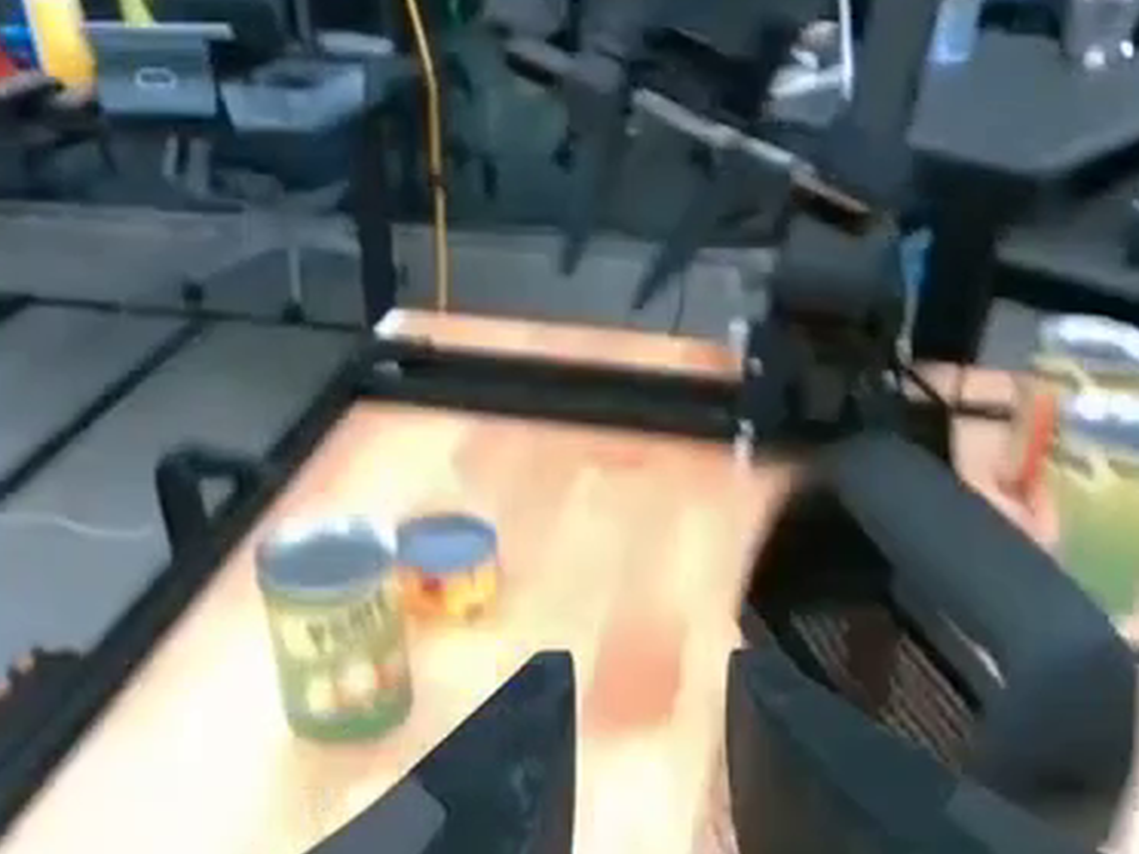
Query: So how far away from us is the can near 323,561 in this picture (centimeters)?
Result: 46 cm
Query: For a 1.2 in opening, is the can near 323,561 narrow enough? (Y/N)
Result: N
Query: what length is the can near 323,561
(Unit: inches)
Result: 4 in
